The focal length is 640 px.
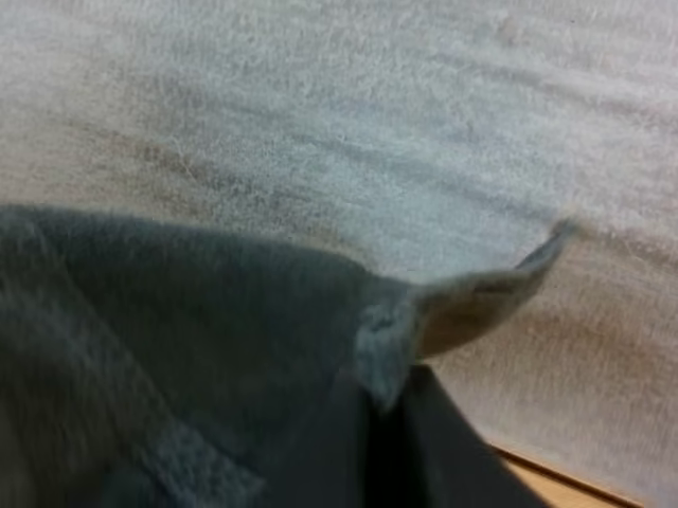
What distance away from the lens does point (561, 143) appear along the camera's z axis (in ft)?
1.255

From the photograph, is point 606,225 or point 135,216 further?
point 135,216

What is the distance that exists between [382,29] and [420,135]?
74mm

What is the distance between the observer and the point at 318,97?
16.87 inches

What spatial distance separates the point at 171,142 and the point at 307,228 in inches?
4.79

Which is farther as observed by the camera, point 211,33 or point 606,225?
point 211,33

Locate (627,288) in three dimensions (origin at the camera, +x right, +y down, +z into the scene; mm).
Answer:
(160, 14, 371)

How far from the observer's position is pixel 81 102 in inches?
19.09

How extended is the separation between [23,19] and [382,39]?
11.41 inches

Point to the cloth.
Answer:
(160, 339)

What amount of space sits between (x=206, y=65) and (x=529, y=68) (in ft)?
0.717

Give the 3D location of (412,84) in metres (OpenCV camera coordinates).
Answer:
(0.042, -0.114, 0.410)

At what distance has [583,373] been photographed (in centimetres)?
37.7

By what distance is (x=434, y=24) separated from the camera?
1.331 ft

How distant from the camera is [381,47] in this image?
0.416m

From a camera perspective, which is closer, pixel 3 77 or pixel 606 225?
pixel 606 225

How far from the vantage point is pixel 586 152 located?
0.379m

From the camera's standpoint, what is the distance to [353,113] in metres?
0.421
